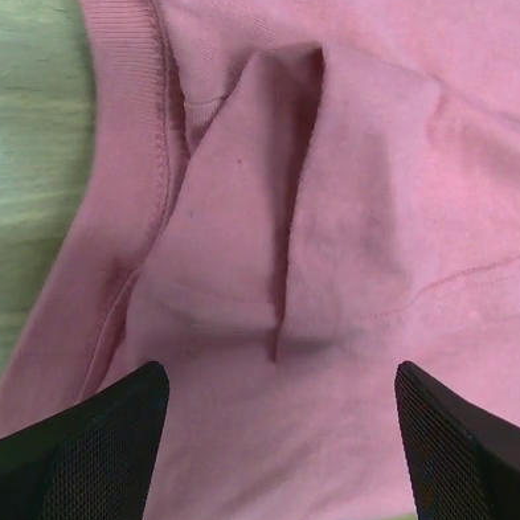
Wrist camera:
### Which side edge, right or left, could the collar at (x=131, y=105) reach with the shorter sideways trip?
left

### Which image half, left or right, should the arm drop a lid in so it shares a side with the collar at (x=131, y=105)?
left

